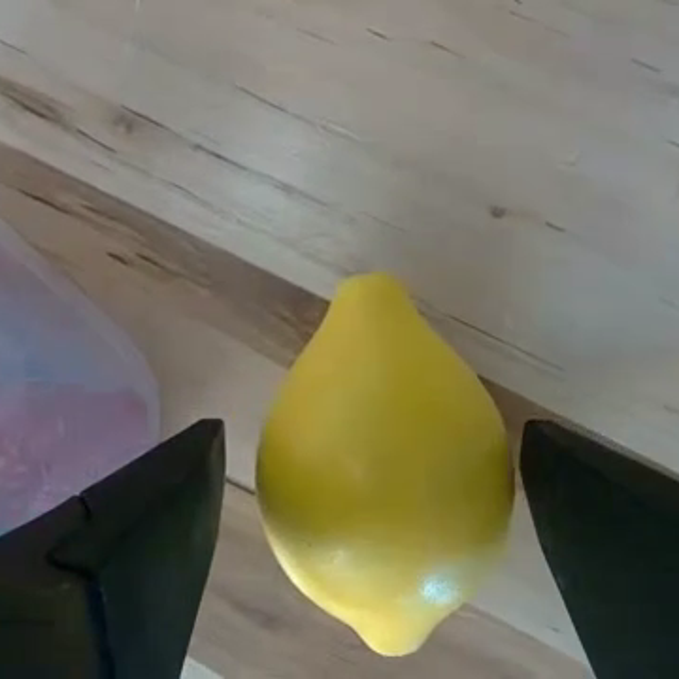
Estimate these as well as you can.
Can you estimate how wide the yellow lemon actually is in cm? Approximately 4.5 cm.
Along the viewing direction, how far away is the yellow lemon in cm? Its depth is about 9.1 cm.
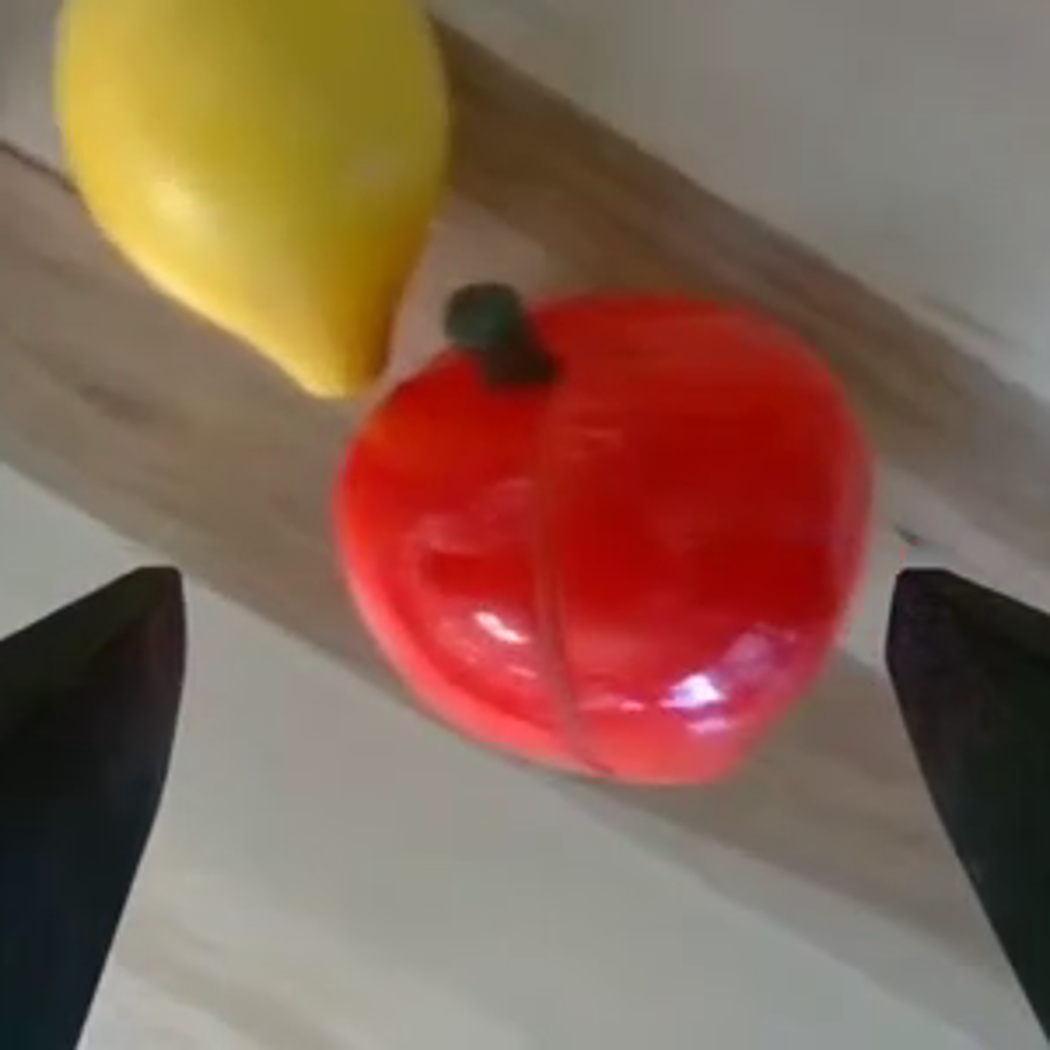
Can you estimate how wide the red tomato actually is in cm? Approximately 5.8 cm.
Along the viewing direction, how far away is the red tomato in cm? Its depth is about 11.2 cm.
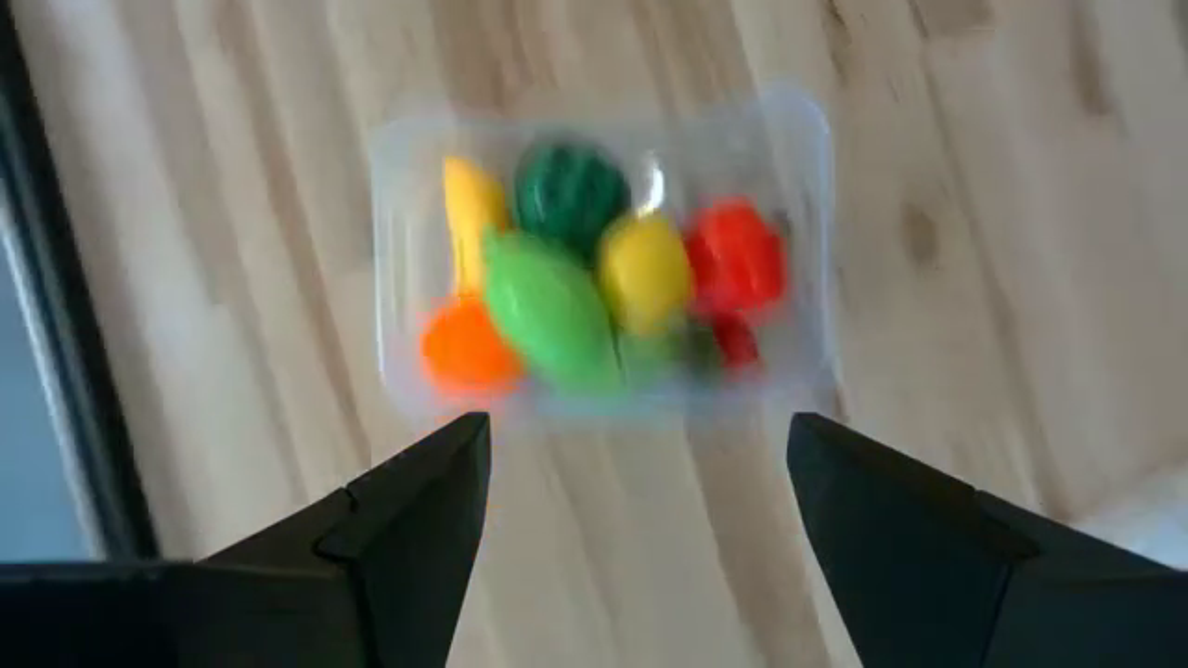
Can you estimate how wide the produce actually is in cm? Approximately 4.0 cm.
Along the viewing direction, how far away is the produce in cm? Its depth is about 26.9 cm.
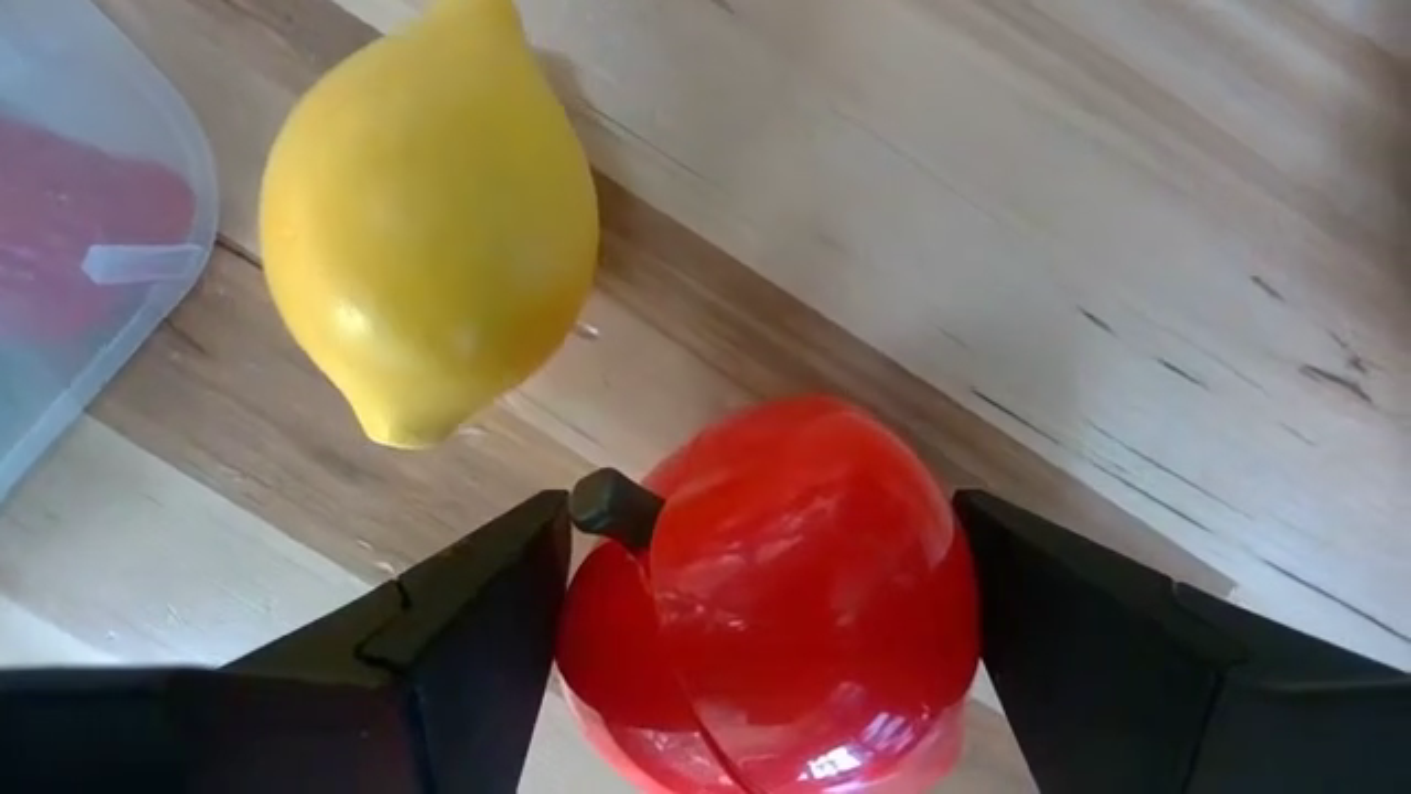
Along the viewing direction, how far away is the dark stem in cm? Its depth is about 8.6 cm.
